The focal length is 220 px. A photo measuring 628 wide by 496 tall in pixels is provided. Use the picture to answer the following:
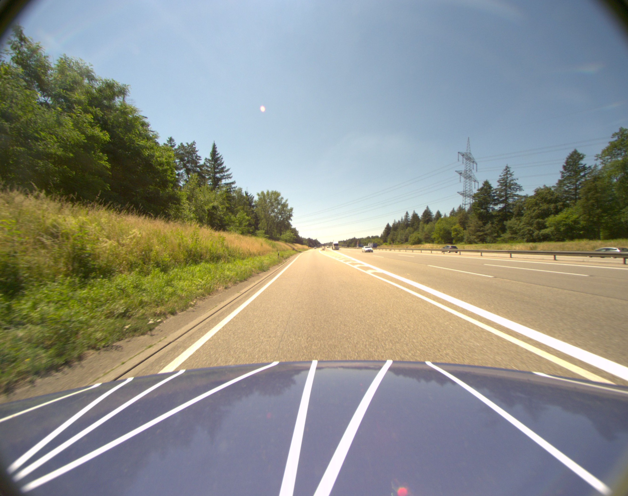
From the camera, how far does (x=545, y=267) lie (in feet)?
43.3

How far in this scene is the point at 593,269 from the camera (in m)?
11.4

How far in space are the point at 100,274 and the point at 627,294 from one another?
47.1 ft

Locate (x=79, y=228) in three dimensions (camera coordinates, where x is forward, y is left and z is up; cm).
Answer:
(590, 630, 58)

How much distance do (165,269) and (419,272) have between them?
12.3m

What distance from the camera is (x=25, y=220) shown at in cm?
526

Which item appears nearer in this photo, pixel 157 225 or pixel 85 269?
pixel 85 269

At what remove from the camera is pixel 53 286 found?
4454 millimetres

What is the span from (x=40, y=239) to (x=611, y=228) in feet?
324

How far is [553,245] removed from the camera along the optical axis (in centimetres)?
4244

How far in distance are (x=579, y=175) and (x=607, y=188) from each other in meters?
10.9

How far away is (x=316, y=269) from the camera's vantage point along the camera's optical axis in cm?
1587

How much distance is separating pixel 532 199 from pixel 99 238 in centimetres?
9095

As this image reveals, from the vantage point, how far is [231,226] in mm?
36193

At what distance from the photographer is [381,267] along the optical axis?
16.0 metres

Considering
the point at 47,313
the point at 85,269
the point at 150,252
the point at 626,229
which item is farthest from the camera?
the point at 626,229

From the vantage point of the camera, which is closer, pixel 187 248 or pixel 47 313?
pixel 47 313

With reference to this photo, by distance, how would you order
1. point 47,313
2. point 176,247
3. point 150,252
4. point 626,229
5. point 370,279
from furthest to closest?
1. point 626,229
2. point 370,279
3. point 176,247
4. point 150,252
5. point 47,313

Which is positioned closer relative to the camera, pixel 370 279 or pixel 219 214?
pixel 370 279

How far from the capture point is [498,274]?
10.9m

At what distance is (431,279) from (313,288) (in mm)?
5412

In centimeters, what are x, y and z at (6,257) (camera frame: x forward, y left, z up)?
(405, 566, -14)

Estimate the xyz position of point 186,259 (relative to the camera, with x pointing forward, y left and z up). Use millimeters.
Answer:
(9295, 5404, -375)
